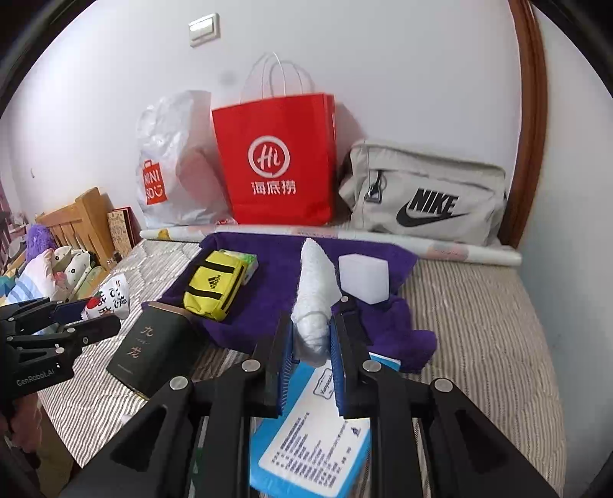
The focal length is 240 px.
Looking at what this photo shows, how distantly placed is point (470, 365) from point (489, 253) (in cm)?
23.8

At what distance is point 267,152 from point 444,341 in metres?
0.435

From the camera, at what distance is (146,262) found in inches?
17.42

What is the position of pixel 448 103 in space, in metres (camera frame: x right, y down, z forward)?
(0.305, -0.350, 0.373)

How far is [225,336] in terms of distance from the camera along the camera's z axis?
26.0 centimetres

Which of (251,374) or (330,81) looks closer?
(251,374)

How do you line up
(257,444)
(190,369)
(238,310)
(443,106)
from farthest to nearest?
(443,106) > (238,310) > (190,369) > (257,444)

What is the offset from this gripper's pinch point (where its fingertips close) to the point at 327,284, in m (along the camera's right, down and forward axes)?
(0.008, -0.023, 0.007)

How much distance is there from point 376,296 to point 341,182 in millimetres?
280

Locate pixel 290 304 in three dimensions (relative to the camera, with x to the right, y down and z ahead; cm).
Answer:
(-3.0, 6.2, 32.9)

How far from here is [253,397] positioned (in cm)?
6.5

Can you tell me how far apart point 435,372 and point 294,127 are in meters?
0.440

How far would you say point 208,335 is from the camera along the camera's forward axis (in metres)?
0.268

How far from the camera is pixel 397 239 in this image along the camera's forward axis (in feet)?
1.291

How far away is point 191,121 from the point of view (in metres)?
0.383

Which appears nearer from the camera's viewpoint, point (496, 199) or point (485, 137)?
point (496, 199)

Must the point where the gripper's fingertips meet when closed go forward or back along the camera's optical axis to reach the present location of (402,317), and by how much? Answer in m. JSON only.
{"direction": "forward", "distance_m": 0.131}

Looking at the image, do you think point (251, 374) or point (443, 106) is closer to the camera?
point (251, 374)

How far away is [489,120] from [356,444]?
0.651m

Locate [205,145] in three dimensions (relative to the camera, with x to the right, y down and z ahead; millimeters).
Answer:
(-237, -257, 445)

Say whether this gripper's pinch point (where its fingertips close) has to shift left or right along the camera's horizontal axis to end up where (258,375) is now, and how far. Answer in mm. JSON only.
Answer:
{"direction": "left", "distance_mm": 19}

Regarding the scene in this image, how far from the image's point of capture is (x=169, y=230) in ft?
1.581

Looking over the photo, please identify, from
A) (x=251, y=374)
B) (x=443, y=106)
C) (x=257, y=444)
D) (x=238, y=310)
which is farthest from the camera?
(x=443, y=106)

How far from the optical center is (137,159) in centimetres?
42.0

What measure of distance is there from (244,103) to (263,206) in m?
0.223

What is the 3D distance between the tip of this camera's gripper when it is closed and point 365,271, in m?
0.163

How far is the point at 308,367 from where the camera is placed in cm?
19.7
